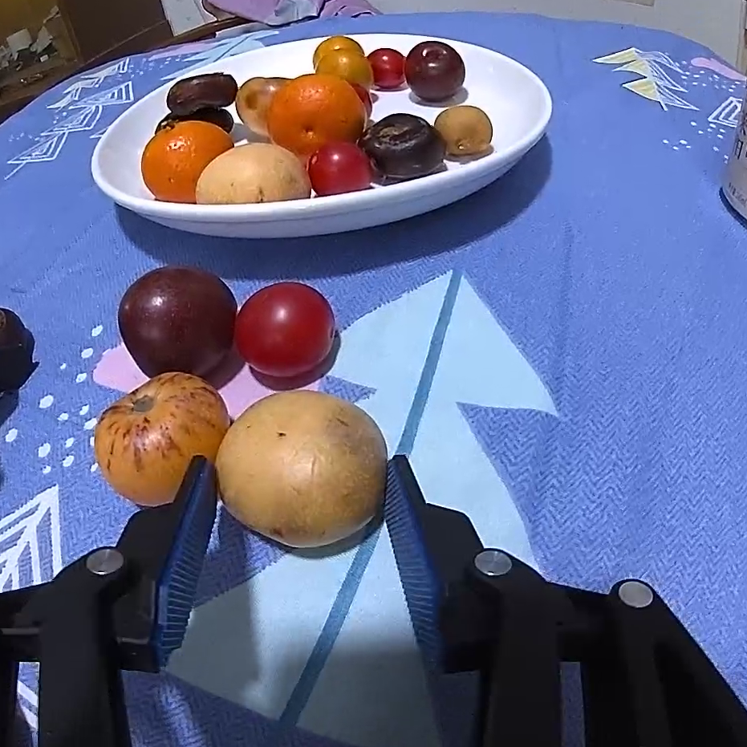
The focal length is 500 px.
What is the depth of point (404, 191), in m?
0.164
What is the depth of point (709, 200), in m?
0.190
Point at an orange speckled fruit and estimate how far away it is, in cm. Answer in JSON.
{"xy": [159, 440], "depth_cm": 12.4}
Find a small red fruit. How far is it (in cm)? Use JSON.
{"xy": [283, 319], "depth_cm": 15.0}
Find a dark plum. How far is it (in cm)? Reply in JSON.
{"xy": [177, 319], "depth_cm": 14.8}
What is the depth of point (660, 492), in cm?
11.1
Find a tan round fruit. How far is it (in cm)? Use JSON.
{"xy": [302, 468], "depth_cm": 11.0}
